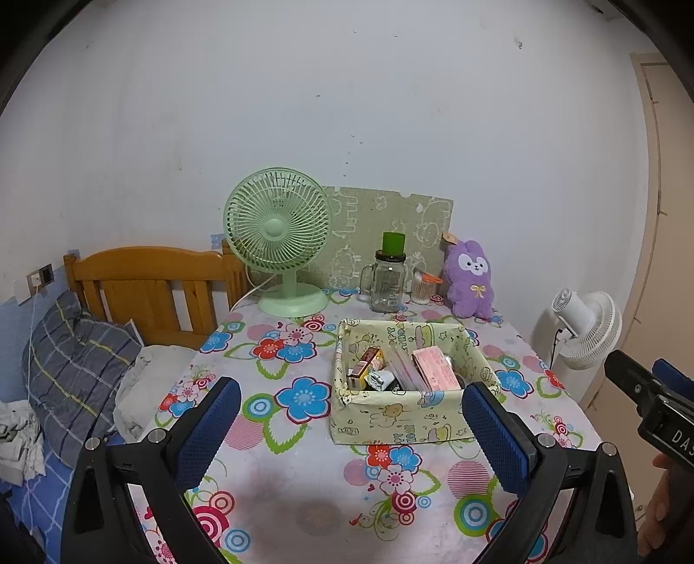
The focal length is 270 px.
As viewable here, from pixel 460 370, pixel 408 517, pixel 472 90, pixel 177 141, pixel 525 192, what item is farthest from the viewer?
pixel 525 192

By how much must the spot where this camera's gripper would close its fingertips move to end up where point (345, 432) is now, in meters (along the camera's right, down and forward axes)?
(-0.004, 0.110, 0.145)

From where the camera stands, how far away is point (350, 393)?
0.251m

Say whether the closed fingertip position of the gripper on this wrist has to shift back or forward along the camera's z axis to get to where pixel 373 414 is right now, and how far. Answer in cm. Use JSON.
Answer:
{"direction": "forward", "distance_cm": 13.0}

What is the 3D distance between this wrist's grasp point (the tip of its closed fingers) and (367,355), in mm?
248

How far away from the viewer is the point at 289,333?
0.524 m

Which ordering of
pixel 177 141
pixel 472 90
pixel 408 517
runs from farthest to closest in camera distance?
pixel 177 141 > pixel 472 90 > pixel 408 517

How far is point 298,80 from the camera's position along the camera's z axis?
50.6cm

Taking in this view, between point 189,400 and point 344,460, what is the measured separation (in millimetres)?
243

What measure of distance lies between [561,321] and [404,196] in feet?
2.064

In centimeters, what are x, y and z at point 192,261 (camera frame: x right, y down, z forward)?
(-46.0, -12.2, 67.6)

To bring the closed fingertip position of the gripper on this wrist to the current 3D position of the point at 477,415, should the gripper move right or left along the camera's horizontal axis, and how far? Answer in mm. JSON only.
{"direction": "right", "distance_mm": 52}

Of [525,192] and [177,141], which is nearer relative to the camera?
[177,141]

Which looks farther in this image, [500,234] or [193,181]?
[500,234]

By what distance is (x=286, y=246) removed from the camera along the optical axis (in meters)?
0.481

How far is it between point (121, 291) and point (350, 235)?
850 mm

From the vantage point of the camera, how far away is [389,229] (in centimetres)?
69.1

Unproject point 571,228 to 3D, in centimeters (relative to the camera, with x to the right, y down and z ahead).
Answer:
(78.1, -26.2, 67.0)

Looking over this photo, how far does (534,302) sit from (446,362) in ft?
2.297

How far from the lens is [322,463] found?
0.270 metres

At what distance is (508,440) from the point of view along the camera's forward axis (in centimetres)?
6.7

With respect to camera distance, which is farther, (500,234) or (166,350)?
(500,234)

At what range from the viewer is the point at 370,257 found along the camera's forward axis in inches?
28.46

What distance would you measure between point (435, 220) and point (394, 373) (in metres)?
0.502

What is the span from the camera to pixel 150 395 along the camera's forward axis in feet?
1.341

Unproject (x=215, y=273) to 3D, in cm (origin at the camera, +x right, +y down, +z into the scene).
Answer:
(-38.3, -8.5, 69.3)

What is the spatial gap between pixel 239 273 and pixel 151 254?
1.074ft
